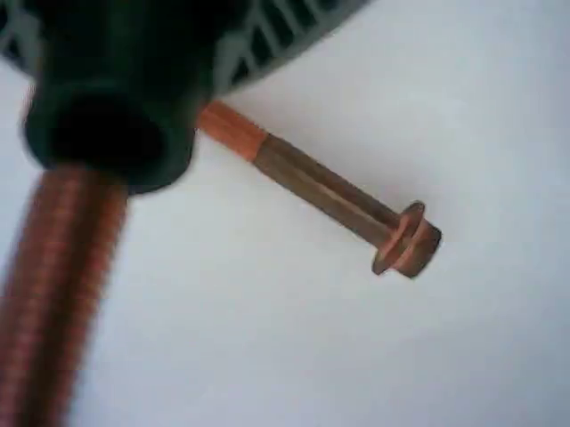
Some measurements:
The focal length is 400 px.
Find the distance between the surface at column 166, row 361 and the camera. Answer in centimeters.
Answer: 17
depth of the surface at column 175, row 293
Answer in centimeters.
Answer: 17
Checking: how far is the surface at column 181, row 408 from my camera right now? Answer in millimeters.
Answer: 175
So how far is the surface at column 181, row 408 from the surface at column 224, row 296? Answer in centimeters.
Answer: 5
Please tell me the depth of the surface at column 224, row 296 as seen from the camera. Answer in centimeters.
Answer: 17
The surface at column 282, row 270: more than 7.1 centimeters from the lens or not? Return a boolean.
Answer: True
